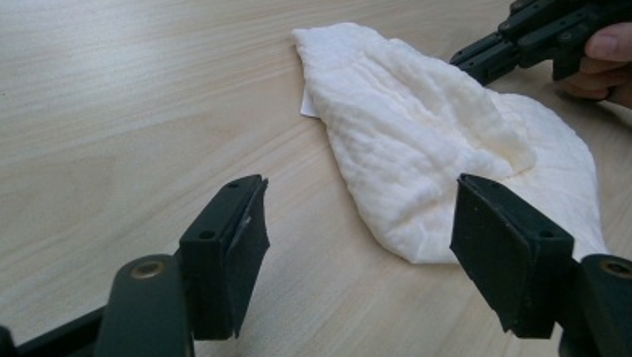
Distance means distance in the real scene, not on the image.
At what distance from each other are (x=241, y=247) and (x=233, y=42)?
176 millimetres

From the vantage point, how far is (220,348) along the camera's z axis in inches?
4.70

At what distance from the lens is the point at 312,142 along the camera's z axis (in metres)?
0.186

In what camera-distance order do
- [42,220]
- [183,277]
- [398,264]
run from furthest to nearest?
[398,264] → [42,220] → [183,277]

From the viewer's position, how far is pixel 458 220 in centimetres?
9.7

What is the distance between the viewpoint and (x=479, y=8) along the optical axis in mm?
369

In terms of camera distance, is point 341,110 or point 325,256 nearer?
point 325,256

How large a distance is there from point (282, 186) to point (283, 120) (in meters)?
0.043

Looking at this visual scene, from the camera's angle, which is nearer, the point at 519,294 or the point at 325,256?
the point at 519,294

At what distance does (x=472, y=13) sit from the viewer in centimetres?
35.6

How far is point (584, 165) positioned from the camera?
0.211 metres

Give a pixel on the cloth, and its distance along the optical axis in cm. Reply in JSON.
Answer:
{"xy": [435, 136], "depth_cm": 17.7}

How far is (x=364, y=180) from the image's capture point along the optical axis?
0.543ft

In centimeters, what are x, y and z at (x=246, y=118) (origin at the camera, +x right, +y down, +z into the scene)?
(-3.6, -3.1, 18.4)

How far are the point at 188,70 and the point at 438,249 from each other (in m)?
0.160

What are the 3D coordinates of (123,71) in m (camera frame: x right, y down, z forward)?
(-0.098, -0.054, 0.179)

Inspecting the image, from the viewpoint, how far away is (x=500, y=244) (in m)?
0.078

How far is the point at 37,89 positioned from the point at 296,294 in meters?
0.147
